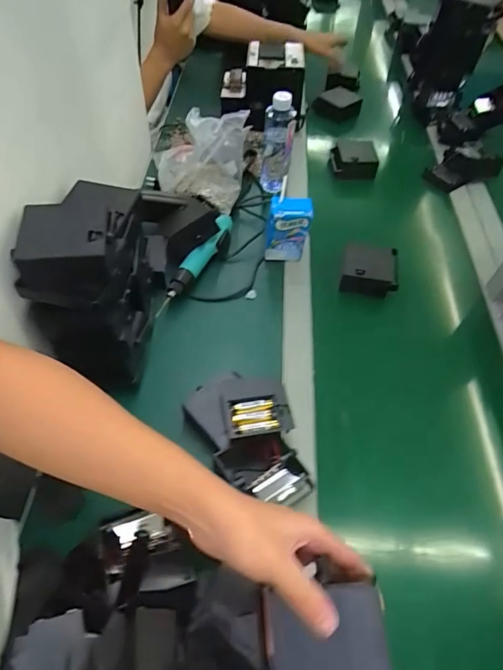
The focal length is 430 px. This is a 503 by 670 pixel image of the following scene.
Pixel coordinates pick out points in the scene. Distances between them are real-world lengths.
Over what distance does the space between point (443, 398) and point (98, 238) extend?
1.003 metres

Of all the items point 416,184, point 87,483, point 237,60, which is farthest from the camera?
point 237,60

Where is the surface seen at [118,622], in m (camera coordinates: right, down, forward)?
(-0.123, 0.267, 0.401)

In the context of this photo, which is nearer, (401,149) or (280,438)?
(280,438)

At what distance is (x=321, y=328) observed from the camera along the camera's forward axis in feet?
3.801

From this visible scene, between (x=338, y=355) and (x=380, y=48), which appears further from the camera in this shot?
(x=380, y=48)

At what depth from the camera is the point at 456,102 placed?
1.107 m

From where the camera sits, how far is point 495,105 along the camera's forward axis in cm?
102.7

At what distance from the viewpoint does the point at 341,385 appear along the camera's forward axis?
4.042 feet

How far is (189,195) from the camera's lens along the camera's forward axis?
0.782 meters

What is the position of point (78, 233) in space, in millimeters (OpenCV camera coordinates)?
(-174, -102, 434)

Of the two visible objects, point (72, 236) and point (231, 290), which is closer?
point (72, 236)

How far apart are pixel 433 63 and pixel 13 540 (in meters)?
1.324

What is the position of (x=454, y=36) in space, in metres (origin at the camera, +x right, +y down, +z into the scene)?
(0.487, -0.717, 1.036)

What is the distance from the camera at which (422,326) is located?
105.5 cm

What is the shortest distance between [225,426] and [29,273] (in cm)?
27.6

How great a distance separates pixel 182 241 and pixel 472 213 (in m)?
0.659

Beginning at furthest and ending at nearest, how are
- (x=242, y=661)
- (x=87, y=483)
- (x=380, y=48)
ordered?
(x=380, y=48), (x=242, y=661), (x=87, y=483)

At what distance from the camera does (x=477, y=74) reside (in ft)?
5.049

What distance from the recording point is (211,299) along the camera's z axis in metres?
0.717

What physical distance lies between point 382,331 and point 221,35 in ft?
3.153

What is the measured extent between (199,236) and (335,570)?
0.532 meters

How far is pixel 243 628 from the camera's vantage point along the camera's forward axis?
421mm
